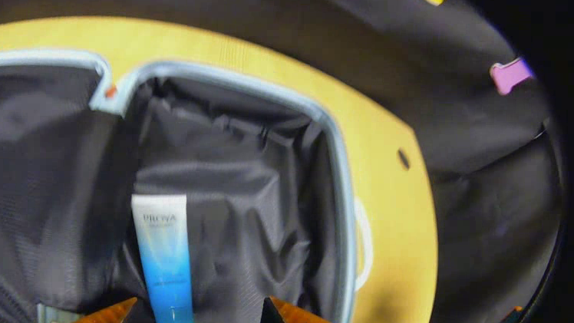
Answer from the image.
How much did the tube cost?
Can't tell from the photo

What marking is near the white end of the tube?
Printed lettering

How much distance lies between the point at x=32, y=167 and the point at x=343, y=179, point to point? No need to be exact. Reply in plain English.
Roughly 278 millimetres.

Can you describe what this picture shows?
A white and blue tube lies on a black lining inside a compartment with a pale blue edge and a yellow surround, with dark fabric to the right.

